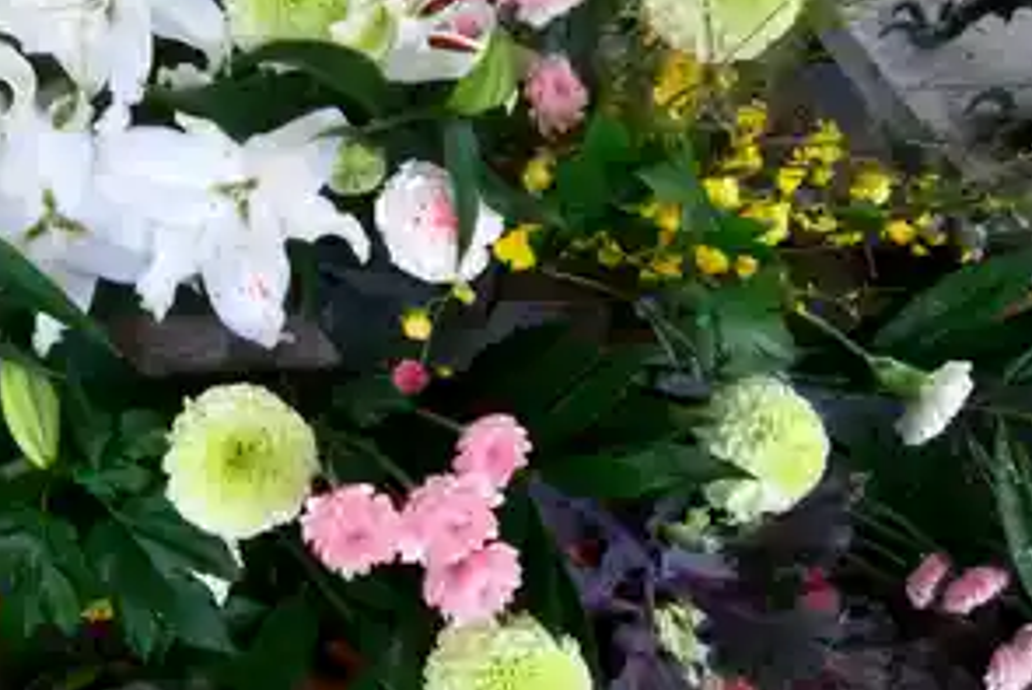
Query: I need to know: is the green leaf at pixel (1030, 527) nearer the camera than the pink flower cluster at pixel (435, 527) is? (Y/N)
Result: N
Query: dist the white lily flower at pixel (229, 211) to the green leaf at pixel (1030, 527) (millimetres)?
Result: 582 mm
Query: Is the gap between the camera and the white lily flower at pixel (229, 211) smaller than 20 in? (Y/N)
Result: N
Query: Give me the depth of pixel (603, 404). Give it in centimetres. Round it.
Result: 132 cm
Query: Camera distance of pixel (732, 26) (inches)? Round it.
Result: 48 in
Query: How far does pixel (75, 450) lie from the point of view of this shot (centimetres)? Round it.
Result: 131 cm
